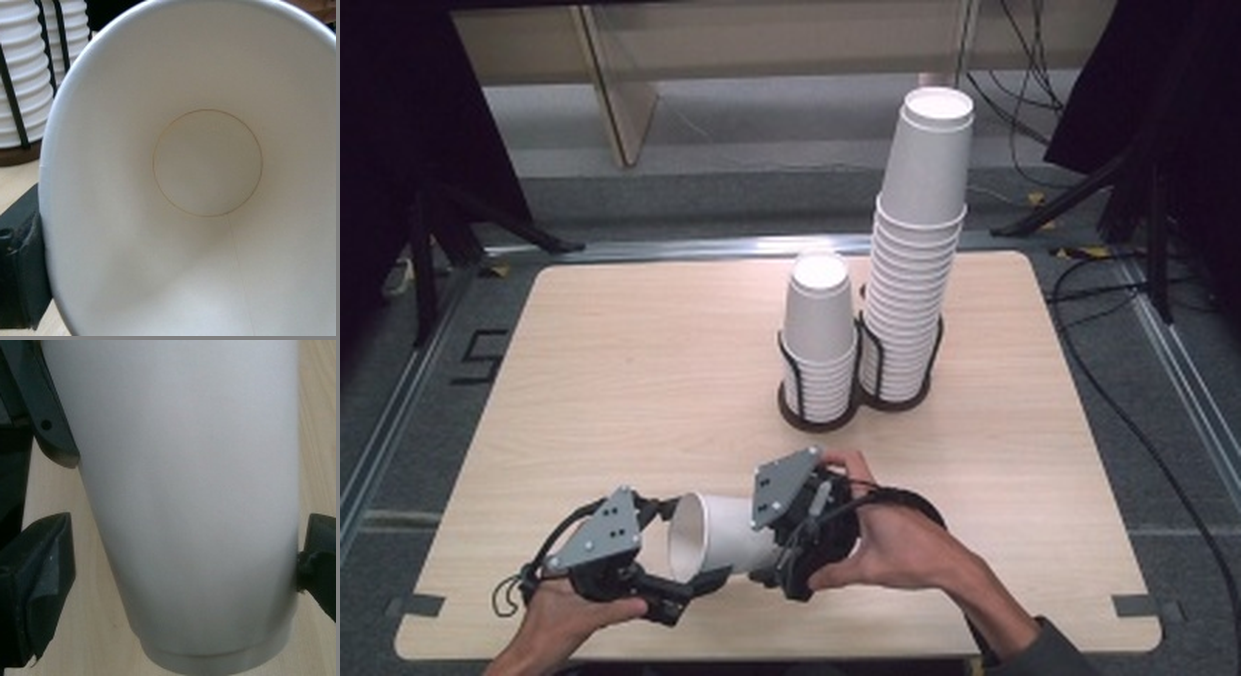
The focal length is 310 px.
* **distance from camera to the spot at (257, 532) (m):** 0.077
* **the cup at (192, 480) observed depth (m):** 0.071
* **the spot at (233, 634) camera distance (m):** 0.102
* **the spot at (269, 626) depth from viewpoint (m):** 0.096
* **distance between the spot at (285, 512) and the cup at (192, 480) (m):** 0.028
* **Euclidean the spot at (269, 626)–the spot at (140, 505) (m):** 0.058
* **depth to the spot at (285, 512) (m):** 0.080
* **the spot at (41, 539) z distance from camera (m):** 0.077
